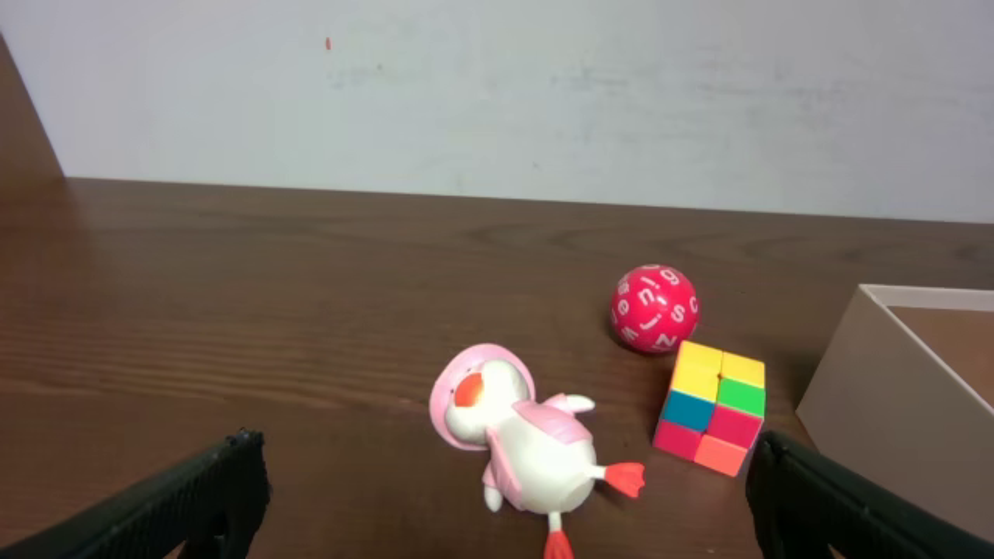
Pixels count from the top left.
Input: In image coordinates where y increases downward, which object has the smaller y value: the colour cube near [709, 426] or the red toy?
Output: the red toy
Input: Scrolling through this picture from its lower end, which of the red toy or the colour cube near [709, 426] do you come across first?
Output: the colour cube
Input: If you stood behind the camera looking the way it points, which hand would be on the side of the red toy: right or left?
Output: right
